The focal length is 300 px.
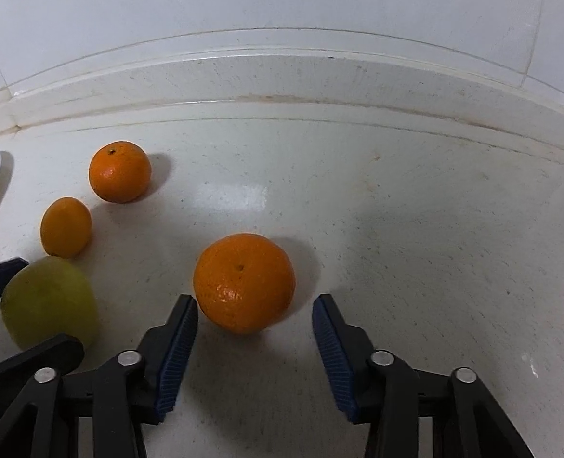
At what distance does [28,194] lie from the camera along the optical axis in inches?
7.12

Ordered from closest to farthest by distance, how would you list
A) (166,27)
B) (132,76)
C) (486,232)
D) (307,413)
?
(307,413) → (486,232) → (166,27) → (132,76)

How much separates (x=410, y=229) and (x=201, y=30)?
0.22 metres

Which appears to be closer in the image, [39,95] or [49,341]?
[49,341]

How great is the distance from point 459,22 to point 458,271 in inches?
7.82

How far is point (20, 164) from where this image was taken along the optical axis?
0.21 m

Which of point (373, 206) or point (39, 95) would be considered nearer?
point (373, 206)

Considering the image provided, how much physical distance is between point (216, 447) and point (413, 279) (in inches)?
4.67

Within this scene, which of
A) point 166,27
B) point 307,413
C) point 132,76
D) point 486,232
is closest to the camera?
point 307,413

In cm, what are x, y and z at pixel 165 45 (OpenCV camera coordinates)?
(-9.7, -15.9, 20.7)

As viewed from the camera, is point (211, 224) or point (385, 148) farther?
point (385, 148)

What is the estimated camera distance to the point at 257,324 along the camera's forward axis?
10.6 centimetres

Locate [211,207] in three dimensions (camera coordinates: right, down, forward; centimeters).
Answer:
(-4.0, -1.2, 16.8)

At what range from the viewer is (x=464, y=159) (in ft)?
0.64

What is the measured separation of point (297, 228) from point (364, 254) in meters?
0.04

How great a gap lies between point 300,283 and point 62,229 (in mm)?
130

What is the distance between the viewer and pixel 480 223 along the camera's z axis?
158 millimetres

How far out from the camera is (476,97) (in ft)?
0.67

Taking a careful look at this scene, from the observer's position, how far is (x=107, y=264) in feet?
0.47

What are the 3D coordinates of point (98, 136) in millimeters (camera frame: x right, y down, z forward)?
(-165, -85, 223)

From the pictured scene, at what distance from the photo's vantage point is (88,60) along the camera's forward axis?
0.21 meters

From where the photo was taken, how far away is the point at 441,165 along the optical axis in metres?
0.19

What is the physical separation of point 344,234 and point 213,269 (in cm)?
7.7
